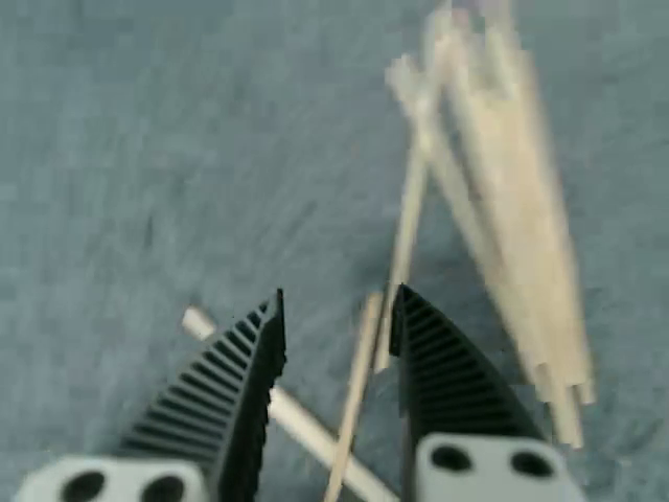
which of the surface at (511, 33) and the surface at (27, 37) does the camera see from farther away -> the surface at (511, 33)
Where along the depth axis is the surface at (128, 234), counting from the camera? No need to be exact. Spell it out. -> two hundred fifteen millimetres
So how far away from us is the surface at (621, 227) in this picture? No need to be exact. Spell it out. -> two hundred fifty-seven millimetres
